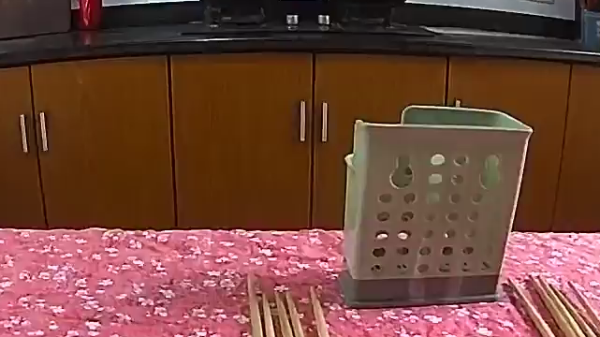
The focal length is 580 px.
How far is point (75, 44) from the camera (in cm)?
152.7
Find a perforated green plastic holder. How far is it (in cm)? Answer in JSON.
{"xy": [429, 209], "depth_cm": 41.7}
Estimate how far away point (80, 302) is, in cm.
45.3
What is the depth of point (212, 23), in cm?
175.2
